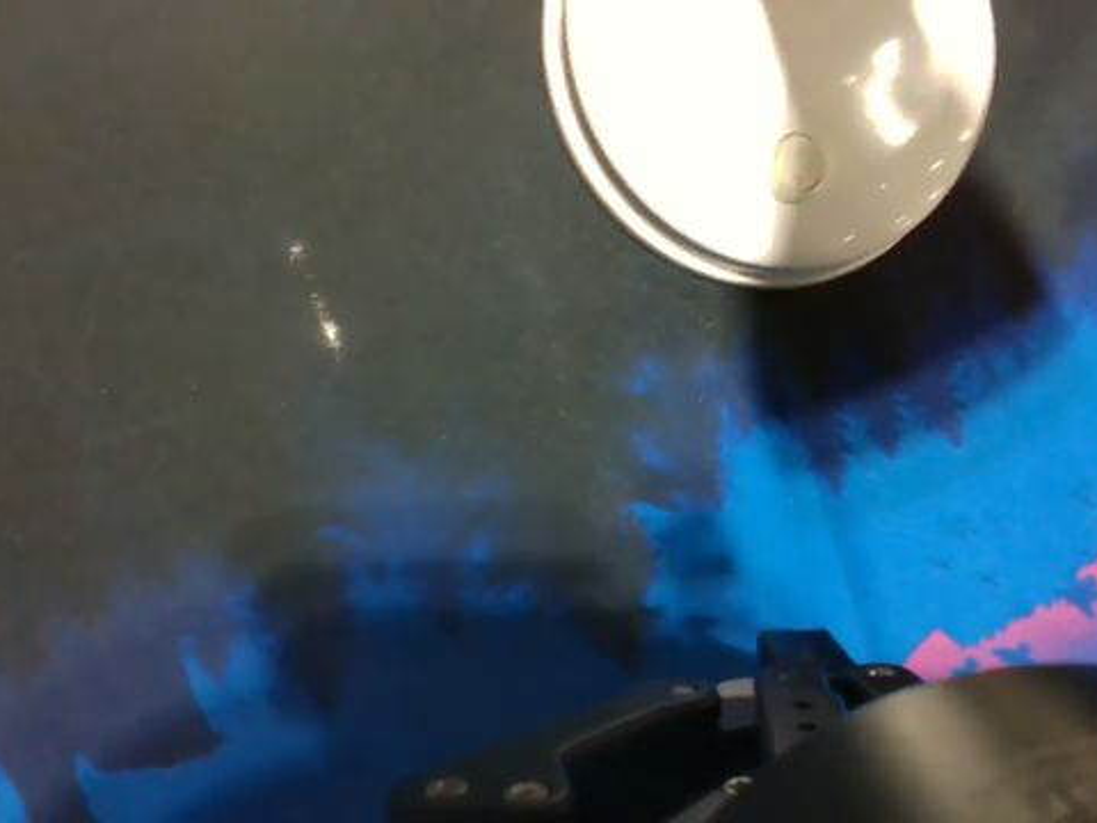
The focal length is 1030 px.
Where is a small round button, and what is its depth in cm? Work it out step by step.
Location: (796, 156)
Edges: (794, 203), (802, 132)
Apparent size = sqrt((802 - 794)^2 + (203 - 132)^2) = 71 px
Physical size: about 2.1 cm
Depth = focal length * physical size / apparent size = 1030 * 2.1 / 71 = 30.5 cm
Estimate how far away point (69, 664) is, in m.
0.272
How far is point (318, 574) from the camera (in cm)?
29.1
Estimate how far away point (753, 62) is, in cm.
30.1
